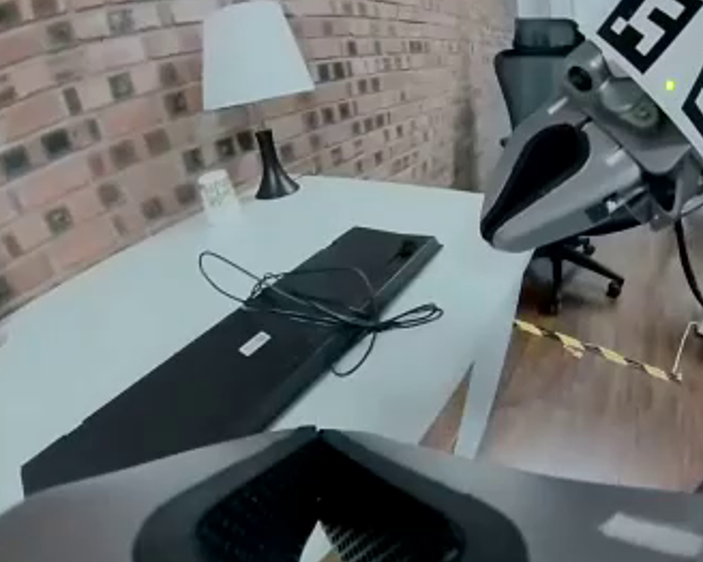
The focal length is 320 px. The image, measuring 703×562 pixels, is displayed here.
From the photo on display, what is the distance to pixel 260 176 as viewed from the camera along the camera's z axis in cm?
74.2

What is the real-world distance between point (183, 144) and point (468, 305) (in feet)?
1.986

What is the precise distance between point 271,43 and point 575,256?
5.063 feet

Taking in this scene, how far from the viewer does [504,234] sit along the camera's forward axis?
0.201 metres

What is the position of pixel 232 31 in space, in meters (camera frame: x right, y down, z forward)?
(-0.187, -0.416, 0.430)

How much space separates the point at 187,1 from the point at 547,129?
2.304 feet

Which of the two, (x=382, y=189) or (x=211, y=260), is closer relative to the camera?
(x=211, y=260)

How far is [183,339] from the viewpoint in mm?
302

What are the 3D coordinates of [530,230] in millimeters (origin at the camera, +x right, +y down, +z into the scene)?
(110, -30, 188)

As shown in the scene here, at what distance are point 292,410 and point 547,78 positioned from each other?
1719 mm

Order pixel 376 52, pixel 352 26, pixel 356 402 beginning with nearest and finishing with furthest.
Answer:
1. pixel 356 402
2. pixel 352 26
3. pixel 376 52

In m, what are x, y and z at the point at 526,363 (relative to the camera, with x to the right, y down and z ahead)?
(0.669, 0.313, 1.162)

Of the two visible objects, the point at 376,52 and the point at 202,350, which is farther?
the point at 376,52

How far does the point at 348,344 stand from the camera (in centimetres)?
26.3

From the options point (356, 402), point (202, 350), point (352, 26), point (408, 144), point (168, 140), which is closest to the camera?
point (356, 402)

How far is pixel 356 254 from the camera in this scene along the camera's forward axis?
354mm

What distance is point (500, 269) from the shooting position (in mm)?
336

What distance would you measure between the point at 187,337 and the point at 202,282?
111 mm

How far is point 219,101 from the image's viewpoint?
1.584 feet

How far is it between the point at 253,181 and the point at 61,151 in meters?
0.420

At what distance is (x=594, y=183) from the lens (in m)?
0.163

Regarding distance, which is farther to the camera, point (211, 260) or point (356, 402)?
point (211, 260)

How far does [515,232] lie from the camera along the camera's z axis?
194 millimetres
